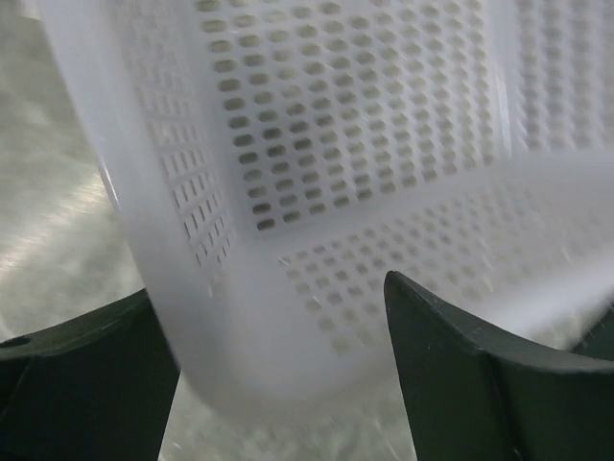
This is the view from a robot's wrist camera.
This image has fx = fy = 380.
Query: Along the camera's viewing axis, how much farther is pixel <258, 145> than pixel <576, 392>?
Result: 154 mm
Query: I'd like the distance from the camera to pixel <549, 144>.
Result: 242 mm
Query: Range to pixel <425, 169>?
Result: 234 mm
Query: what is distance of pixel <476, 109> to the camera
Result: 237 mm
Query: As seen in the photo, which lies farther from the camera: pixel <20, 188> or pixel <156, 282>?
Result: pixel <20, 188>
